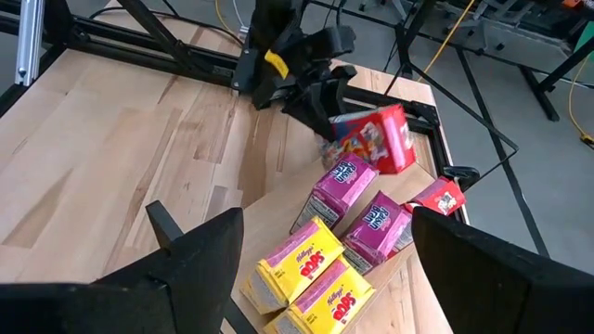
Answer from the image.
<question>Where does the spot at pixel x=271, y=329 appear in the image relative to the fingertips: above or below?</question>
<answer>Below.</answer>
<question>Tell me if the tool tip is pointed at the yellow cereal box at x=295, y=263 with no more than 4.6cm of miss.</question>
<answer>No.</answer>
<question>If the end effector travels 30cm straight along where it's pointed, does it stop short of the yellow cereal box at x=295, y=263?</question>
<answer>No.</answer>
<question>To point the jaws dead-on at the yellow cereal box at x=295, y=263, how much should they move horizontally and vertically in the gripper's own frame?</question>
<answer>Left: 1.7cm, then down: 10.1cm.</answer>
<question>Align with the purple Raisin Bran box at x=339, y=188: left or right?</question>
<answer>Right.</answer>
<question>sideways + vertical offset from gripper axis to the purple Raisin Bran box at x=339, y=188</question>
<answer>Right: 2.4cm, then down: 6.9cm.</answer>
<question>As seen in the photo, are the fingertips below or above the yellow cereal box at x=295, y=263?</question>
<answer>Above.</answer>
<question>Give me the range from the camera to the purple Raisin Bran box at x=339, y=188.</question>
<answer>About 29.9cm.</answer>
